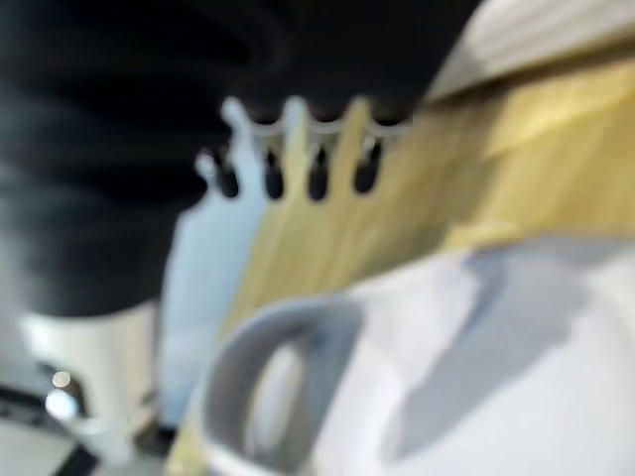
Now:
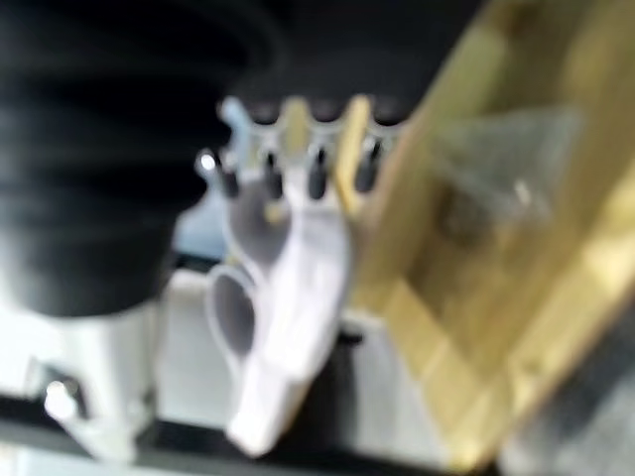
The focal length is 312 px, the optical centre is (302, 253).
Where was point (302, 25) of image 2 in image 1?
on the gripper
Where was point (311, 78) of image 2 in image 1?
on the gripper
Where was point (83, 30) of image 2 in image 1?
on the gripper
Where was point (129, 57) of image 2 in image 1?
on the gripper
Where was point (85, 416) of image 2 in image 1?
on the gripper
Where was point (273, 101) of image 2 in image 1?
on the gripper
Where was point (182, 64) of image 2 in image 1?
on the gripper
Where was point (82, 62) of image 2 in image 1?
on the gripper
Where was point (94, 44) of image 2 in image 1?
on the gripper
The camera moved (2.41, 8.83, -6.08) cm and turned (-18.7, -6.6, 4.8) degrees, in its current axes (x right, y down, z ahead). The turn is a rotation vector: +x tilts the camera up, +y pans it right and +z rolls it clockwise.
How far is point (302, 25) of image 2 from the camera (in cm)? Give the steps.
In image 1: it moves with the camera, so can't triangulate
Depth by eye ≈ 5.9 cm
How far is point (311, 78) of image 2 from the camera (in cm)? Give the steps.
In image 1: it moves with the camera, so can't triangulate
Depth by eye ≈ 7.2 cm
